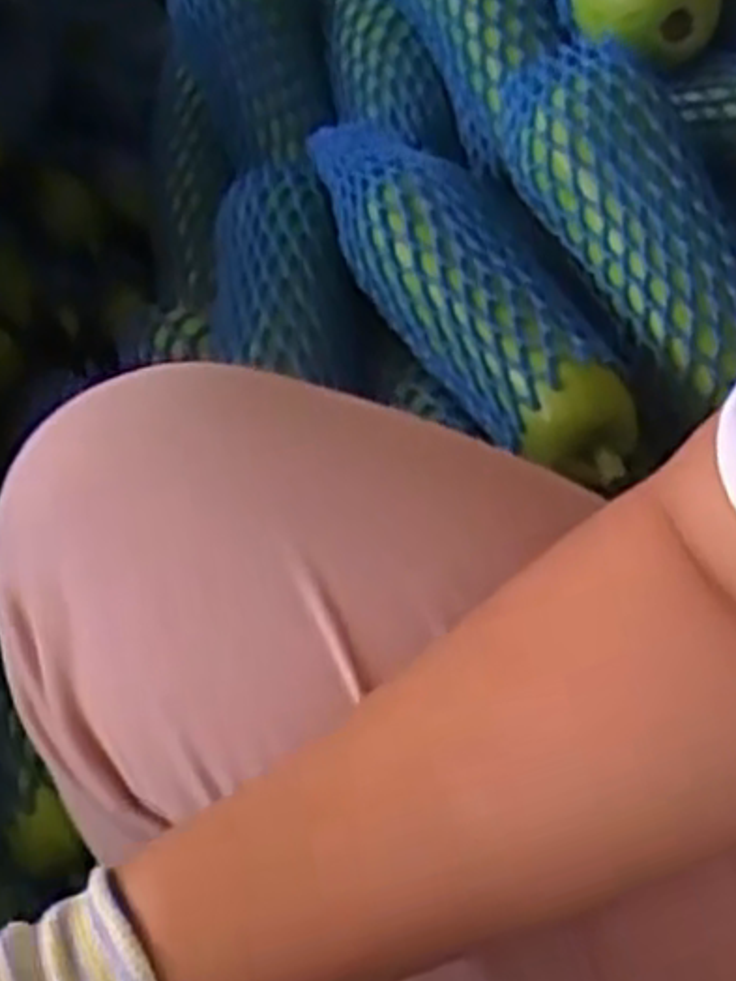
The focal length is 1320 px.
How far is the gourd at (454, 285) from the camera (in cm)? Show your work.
Opposite edges: (335, 125), (615, 486)
Actual size ≈ 22.6 cm
Size in the image = sqrt((615 - 335)^2 + (486 - 125)^2) = 457 px
Depth = focal length * actual size / size in the image = 1320 * 22.6 / 457 = 65.3 cm
